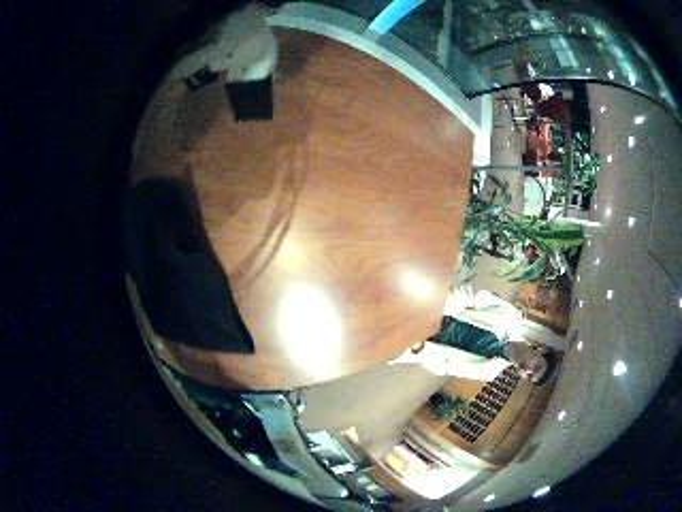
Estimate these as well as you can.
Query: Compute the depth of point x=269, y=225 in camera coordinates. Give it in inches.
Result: 6.0 in.
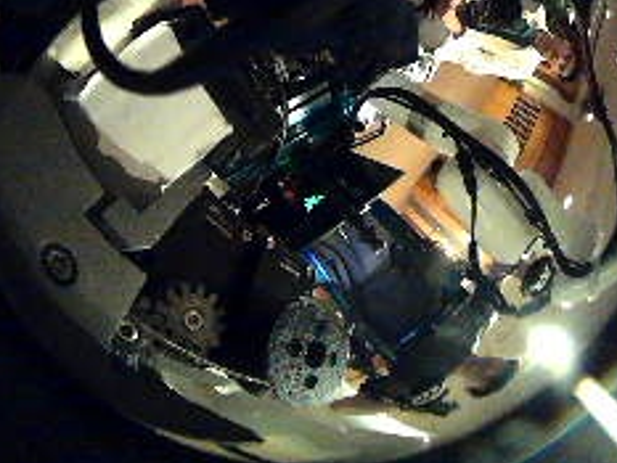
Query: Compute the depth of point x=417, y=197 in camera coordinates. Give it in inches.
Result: 176.6 in.
